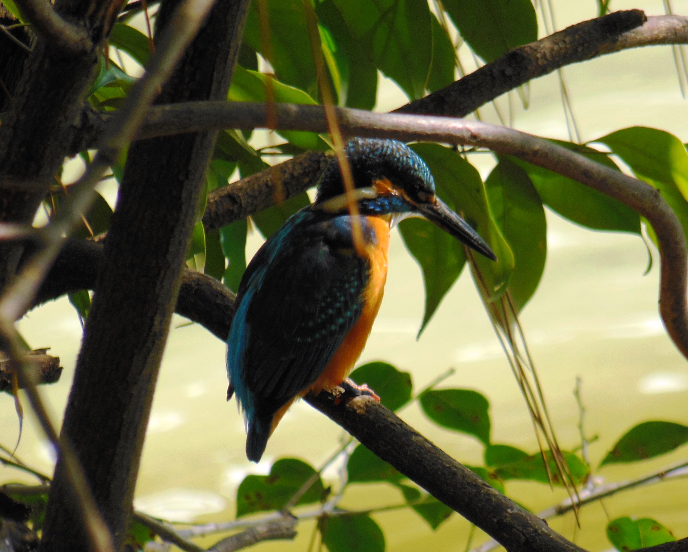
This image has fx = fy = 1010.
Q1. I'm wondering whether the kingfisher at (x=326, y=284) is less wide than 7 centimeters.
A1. Yes.

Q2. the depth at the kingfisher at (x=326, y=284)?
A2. 41.4 centimeters.

